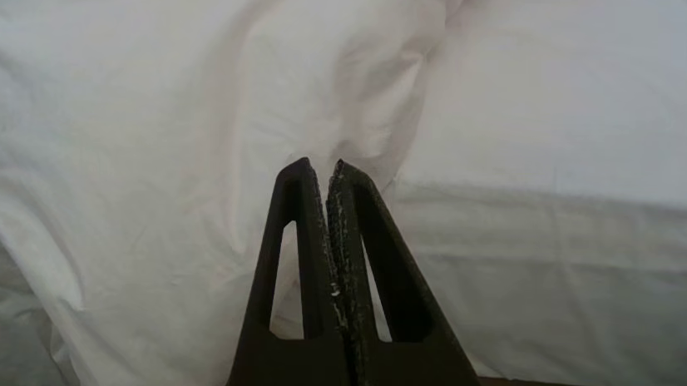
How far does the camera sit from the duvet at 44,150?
Approximately 31.5 cm

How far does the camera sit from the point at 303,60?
Approximately 34.6 cm

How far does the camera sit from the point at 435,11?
Approximately 41.3 cm

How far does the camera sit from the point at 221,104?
Approximately 33.8 cm

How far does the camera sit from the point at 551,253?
Approximately 42.1 cm

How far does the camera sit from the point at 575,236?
Approximately 41.4 cm

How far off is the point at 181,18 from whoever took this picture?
Approximately 35.3 cm

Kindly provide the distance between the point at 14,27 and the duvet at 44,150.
Approximately 10.0 cm

